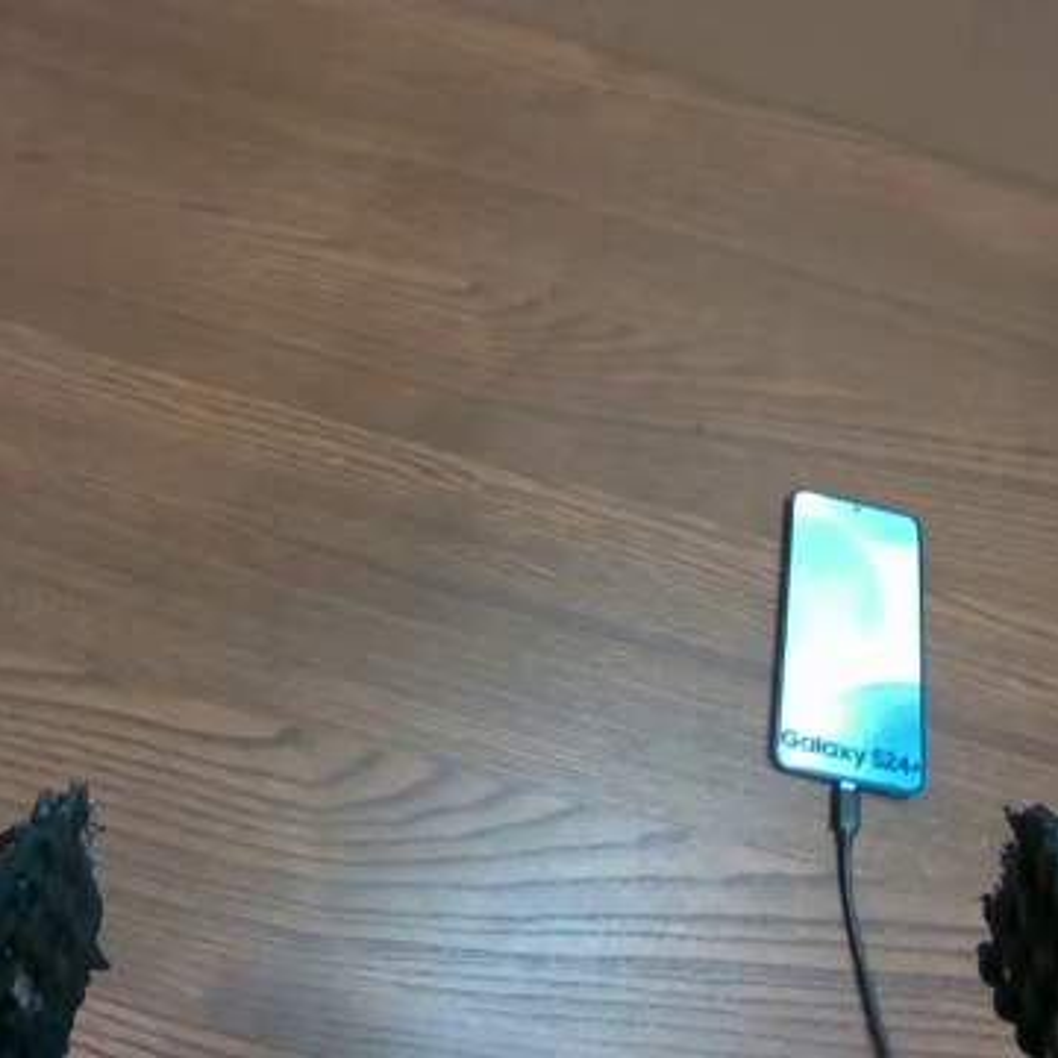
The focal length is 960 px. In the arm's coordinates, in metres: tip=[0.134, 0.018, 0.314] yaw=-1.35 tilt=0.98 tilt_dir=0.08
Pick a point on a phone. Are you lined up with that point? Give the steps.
Phone: at (853, 680)
Going straight down, the gripper lands at: (380, 1010)
Error right in the image: about 0.218 m
Error up in the image: about 0.152 m
Image right, in the arm's axes = (cos(yaw), sin(yaw)) = (cos(-1.35), sin(-1.35)) = (0.219, -0.976)
Image up, in the arm's axes = (-sin(yaw), cos(yaw)) = (0.976, 0.219)
Move = error right * image right + error up * image up = 0.218 * (0.219, -0.976) + 0.152 * (0.976, 0.219) = (0.196, -0.179) m
Target = tip + move = (0.134, 0.018) + (0.196, -0.179) = (0.330, -0.161) m
Length of the move = sqrt(0.196^2 + (-0.179)^2) = 0.265 m
Lined up (within 0.02 m)? 0.265 >= 0.02, so no
